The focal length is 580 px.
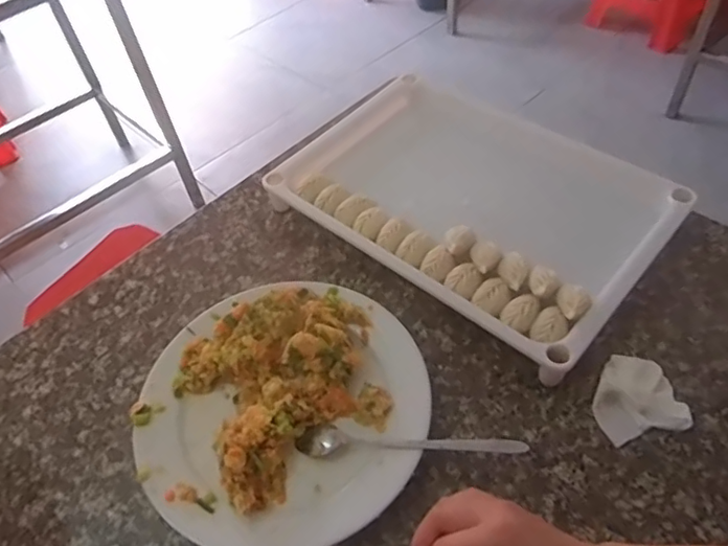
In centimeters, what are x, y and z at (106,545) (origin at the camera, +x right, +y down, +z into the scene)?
(-20.4, 21.6, 46.2)

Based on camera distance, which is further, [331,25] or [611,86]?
[331,25]

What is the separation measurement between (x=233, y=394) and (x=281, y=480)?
94mm

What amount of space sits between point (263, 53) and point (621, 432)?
1975 mm

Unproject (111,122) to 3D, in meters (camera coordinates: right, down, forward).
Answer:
(-0.845, -0.502, 1.952)

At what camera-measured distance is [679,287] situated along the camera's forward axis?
56.9 cm

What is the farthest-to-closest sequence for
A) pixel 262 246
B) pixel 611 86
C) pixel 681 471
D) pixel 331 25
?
pixel 331 25, pixel 611 86, pixel 262 246, pixel 681 471

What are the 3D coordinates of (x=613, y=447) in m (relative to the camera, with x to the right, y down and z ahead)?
(0.205, 0.143, 0.479)

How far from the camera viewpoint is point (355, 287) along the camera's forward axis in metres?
0.601

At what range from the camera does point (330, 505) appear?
45.0 cm

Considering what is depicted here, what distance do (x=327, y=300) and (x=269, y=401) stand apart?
0.364 ft

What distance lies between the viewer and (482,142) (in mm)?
697

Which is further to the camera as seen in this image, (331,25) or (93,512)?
(331,25)

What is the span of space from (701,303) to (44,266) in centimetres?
170.3

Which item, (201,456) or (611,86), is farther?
(611,86)

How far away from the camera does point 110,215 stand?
177.5 centimetres

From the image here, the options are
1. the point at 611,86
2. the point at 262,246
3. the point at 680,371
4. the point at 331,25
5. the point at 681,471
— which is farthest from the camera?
the point at 331,25

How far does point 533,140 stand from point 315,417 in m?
0.401

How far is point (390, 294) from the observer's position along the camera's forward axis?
0.591 metres

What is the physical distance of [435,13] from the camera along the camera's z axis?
221.6 cm

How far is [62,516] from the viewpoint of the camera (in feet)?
1.575

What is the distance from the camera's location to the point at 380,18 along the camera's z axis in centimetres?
229.3

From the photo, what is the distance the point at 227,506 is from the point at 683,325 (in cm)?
43.3
